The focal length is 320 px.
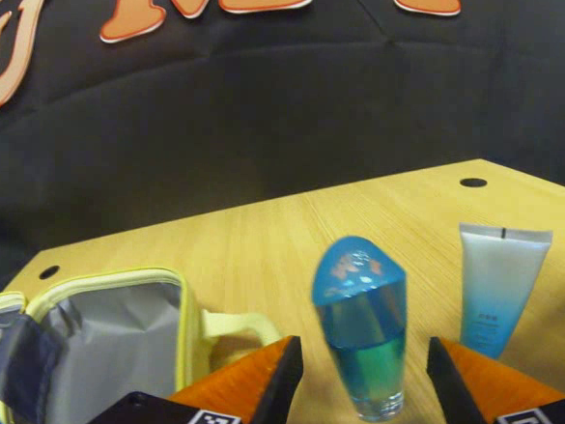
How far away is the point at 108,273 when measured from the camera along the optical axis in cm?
30.0

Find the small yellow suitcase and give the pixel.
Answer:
(75, 339)

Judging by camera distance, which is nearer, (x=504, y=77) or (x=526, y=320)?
(x=526, y=320)

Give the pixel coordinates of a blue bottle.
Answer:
[364,331]

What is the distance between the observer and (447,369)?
0.325ft

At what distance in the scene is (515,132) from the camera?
539 mm

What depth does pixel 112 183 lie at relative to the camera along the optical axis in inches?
21.86

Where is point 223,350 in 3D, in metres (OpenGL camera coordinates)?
(-0.060, -0.139, -0.252)

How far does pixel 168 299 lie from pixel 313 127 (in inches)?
16.18

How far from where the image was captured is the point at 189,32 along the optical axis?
42.5cm

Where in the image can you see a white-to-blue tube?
(498, 288)

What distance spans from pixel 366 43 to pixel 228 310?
1.713ft

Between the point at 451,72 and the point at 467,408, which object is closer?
the point at 467,408

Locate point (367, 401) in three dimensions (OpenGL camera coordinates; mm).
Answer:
(40, -121, -139)

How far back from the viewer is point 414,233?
1.288 ft

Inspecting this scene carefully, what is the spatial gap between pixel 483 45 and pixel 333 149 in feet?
1.388

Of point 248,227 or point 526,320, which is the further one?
point 248,227

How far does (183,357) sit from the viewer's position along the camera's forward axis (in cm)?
18.5

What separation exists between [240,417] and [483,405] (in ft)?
0.264

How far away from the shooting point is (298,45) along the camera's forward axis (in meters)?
0.460
